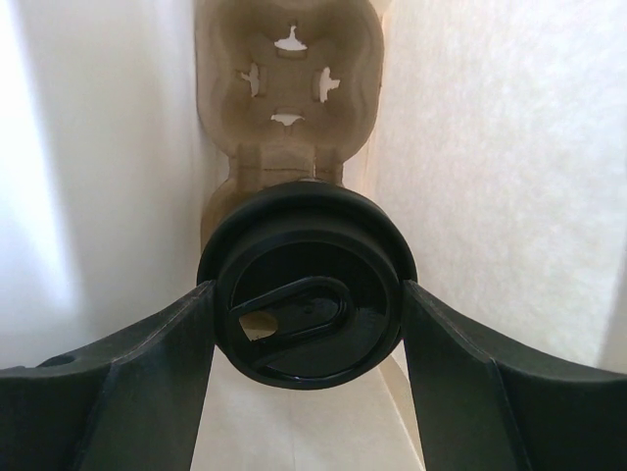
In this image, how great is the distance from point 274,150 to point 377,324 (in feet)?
0.338

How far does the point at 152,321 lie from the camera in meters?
0.100

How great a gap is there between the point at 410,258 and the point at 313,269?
38 mm

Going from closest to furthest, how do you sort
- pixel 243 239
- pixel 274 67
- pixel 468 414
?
pixel 468 414, pixel 243 239, pixel 274 67

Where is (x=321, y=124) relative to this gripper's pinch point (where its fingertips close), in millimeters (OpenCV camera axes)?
(6, -82, 59)

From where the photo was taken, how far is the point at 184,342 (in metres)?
0.105

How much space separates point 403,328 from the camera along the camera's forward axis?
14.2cm

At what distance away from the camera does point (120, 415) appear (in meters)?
0.071

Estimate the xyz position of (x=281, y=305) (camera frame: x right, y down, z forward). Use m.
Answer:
(-0.012, 0.025, 0.145)

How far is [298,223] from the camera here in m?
0.131

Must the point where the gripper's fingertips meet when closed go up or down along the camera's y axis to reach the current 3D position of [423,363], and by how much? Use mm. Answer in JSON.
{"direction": "down", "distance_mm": 18}

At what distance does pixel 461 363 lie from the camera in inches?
3.38

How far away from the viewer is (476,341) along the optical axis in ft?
0.284

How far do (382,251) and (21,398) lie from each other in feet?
0.360

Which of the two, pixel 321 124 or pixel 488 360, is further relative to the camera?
pixel 321 124

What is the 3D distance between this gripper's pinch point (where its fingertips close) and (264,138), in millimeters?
89

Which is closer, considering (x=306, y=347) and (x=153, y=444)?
(x=153, y=444)

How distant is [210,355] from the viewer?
131 mm

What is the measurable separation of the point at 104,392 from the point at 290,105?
0.562 feet

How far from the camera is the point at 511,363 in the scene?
71mm

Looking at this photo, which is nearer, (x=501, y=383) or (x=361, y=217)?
(x=501, y=383)

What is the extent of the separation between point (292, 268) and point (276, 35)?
4.91 inches

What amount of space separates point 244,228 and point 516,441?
0.104 meters

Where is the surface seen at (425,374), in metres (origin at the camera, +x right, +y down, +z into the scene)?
(0.033, 0.040, 0.113)

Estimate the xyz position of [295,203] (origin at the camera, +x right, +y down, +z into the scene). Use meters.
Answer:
(-0.007, -0.013, 0.138)

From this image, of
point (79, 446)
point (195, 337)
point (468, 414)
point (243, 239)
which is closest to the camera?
point (79, 446)

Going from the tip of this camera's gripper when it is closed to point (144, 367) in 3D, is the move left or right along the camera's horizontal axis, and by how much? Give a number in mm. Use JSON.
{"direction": "left", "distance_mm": 35}
